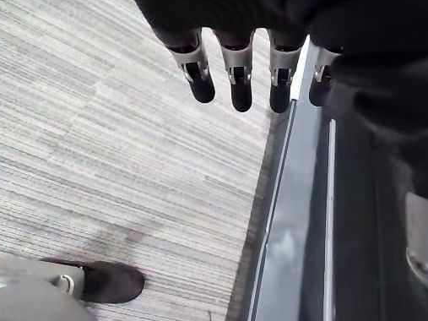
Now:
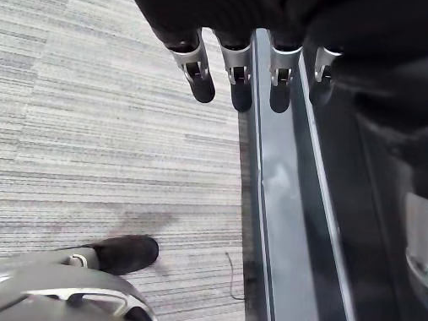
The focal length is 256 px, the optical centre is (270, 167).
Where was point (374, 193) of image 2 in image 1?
[379, 286]
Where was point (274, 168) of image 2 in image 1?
[282, 234]
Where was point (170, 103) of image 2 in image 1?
[201, 144]
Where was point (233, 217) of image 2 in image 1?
[227, 273]
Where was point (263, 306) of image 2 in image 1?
out of view
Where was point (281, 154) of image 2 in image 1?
[292, 221]
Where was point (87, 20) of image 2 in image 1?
[154, 58]
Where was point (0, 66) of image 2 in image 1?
[67, 77]
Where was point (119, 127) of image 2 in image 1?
[149, 154]
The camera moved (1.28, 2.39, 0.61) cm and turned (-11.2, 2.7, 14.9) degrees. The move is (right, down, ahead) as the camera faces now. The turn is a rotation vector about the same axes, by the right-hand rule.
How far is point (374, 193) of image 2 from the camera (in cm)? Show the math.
In image 1: (379, 286)
Lens distortion: small
Without the rotation = (379, 286) rotated by (11.2, -2.7, -14.9) degrees = (378, 201)
Disparity in y = 201 - 193 = 8 px, too small to triangulate
Depth by eye ≈ 67.5 cm
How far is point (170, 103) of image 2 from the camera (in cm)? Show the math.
In image 1: (201, 144)
Lens distortion: small
Without the rotation = (201, 144) rotated by (11.2, -2.7, -14.9) degrees = (175, 113)
Disparity in y = 113 - 103 = 10 px
Pixels from centre = 113 - 167 = -54 px
Depth = (focal length · move down - pixels from centre · move ahead) / disparity = (256 · 2.39 - (-54) · 0.61) / 10 = (611.84 - (-32.94)) / 10 = 644.78 / 10 = 64.5 cm
